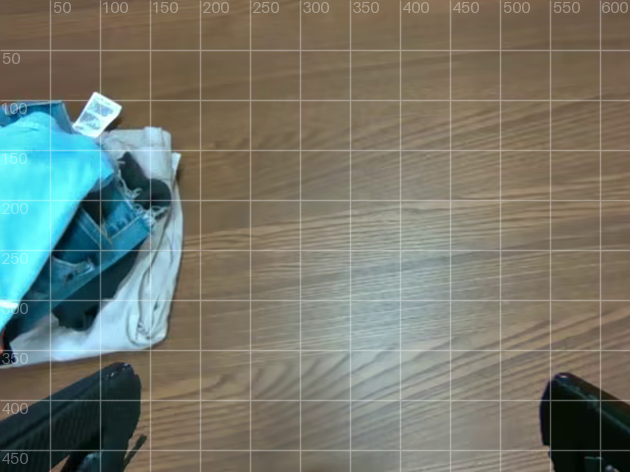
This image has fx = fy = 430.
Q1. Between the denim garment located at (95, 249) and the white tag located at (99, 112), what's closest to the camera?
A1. Of the denim garment located at (95, 249) and the white tag located at (99, 112), the camera is closer to the denim garment.

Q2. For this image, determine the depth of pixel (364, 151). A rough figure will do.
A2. From where the picture was taken, pixel (364, 151) is about 21 inches away.

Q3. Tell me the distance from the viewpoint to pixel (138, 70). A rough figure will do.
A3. From where the picture was taken, pixel (138, 70) is about 23 inches away.

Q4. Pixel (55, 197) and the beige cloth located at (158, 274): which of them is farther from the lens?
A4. In terms of distance to the camera, between pixel (55, 197) and the beige cloth located at (158, 274) the larger belongs to the beige cloth located at (158, 274).

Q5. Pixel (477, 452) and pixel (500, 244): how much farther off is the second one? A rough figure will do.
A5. From the viewpoint, pixel (500, 244) is farther than pixel (477, 452) by approximately 3 inches.

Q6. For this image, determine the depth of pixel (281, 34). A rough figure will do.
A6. The scene depth at pixel (281, 34) is 24 inches.

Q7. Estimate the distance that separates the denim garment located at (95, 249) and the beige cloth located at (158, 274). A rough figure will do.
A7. The beige cloth located at (158, 274) lies at a distance from the denim garment located at (95, 249) of about 3 inches.

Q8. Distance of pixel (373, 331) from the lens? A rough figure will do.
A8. The distance from the camera to pixel (373, 331) is 18 inches.

